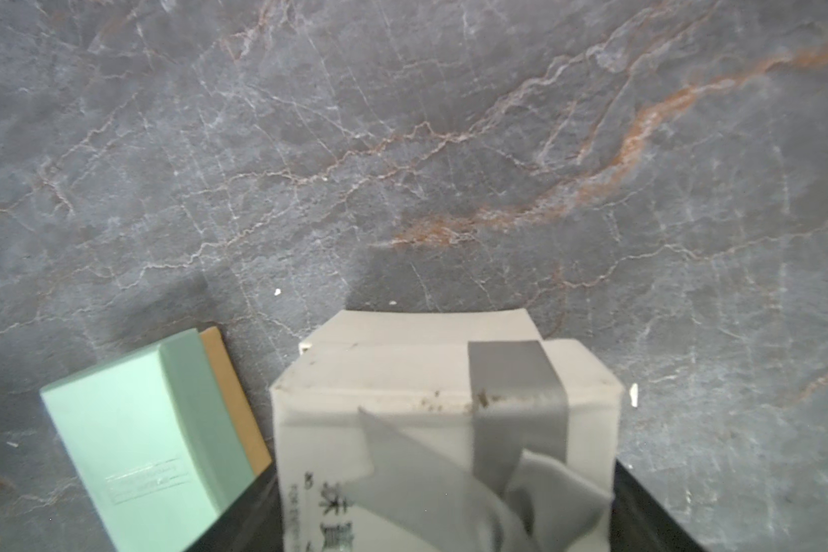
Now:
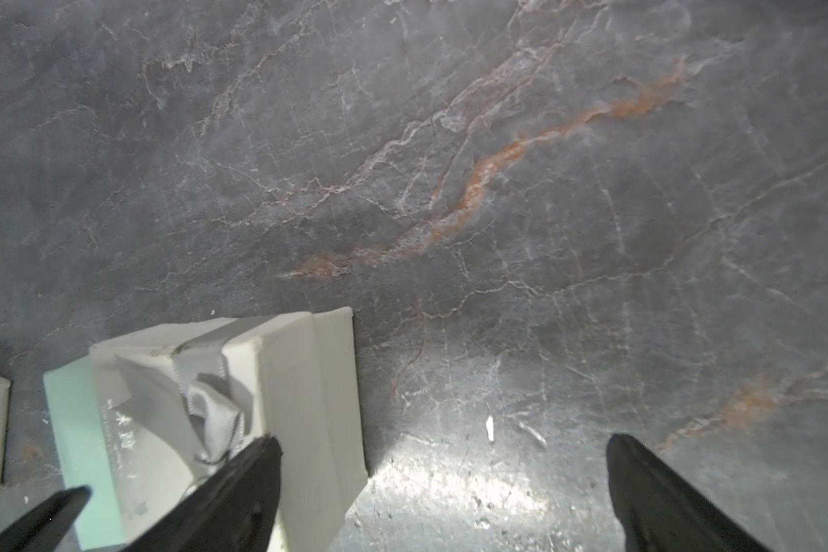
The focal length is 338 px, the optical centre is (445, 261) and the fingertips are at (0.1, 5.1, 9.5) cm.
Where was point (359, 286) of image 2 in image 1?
[485, 255]
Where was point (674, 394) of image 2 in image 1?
[818, 347]
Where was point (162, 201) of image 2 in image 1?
[184, 146]
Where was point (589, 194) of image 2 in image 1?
[759, 152]
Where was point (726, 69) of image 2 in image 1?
out of view
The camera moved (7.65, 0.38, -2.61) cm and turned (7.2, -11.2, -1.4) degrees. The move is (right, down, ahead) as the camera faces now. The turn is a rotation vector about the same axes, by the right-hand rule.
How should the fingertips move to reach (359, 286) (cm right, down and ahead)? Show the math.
In image 1: (485, 255)
Lens distortion: small
With the camera's turn undone = (485, 255) rotated by (-7.2, 11.2, 1.4) degrees = (555, 300)
Shift in x = 555 - 359 = 196 px
Pixels from centre = 555 - 445 = 110 px
Depth = (focal length * move right - pixels from centre * move ahead) / shift = (338 * 7.65 - 110 * (-2.61)) / 196 = (2585.7 - (-287.1)) / 196 = 2872.8 / 196 = 14.7 cm
Right of the camera = (x - centre x) * depth / focal length = (359 - 445) * 14.7 / 338 = -3.7 cm
Down from the camera = (y - centre y) * depth / focal length = (286 - 261) * 14.7 / 338 = 1.1 cm
From the fingertips = (right, down, depth) - fingertips = (-3.7, 1.1, 14.7) - (0.1, 5.1, 9.5) = (-3.8, -4.0, 5.2) cm
Between the fingers? no
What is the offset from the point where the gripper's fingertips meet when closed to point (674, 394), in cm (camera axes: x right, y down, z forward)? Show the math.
In image 1: (818, 347)
Lens distortion: small
With the camera's turn undone = (818, 347) rotated by (-7.2, 11.2, 1.4) degrees = (1034, 444)
Shift in x = 1034 - 674 = 360 px
Pixels from centre = 1034 - 445 = 589 px
Depth = (focal length * move right - pixels from centre * move ahead) / shift = (338 * 7.65 - 589 * (-2.61)) / 360 = (2585.7 - (-1537.29)) / 360 = 4122.99 / 360 = 11.5 cm
Right of the camera: about 7.8 cm
Down from the camera: about 4.3 cm
From the fingertips = (right, down, depth) - fingertips = (7.8, 4.3, 11.5) - (0.1, 5.1, 9.5) = (7.7, -0.8, 2.0) cm
Between the fingers? no
